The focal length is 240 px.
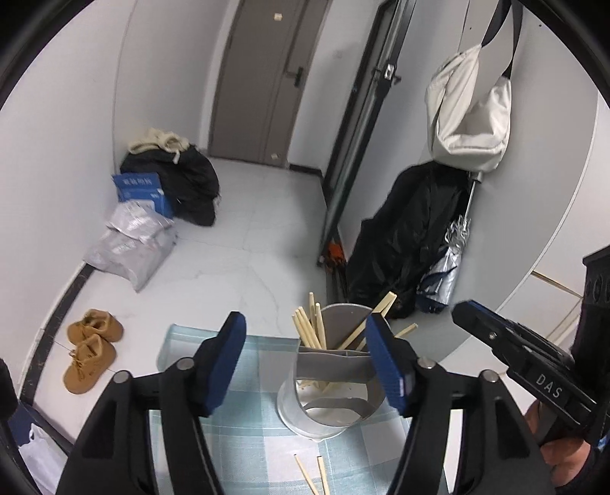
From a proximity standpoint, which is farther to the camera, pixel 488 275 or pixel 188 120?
pixel 188 120

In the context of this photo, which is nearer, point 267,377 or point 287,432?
point 287,432

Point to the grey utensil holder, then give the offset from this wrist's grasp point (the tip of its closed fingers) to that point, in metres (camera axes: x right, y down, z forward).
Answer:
(336,380), offset (0.036, 0.103, 0.110)

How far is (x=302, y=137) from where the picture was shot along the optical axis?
212.5 cm

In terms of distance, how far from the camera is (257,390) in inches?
11.93

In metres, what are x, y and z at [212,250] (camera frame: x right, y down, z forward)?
(-0.467, -0.047, 1.123)

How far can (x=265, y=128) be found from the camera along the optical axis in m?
2.052

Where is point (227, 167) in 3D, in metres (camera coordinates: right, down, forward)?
(-0.735, -0.878, 2.027)

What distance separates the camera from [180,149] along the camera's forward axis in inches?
38.58

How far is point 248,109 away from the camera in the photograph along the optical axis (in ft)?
6.255

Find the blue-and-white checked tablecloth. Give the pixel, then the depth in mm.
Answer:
(244,449), 227 mm

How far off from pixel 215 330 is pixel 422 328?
2.275 ft

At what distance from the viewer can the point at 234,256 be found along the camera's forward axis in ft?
3.723

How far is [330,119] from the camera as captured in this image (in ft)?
6.540

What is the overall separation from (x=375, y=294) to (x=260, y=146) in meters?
2.141

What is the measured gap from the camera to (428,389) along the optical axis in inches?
2.59

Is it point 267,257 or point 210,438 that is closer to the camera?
point 210,438

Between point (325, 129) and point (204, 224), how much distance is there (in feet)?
5.153

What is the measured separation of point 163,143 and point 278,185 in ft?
3.797
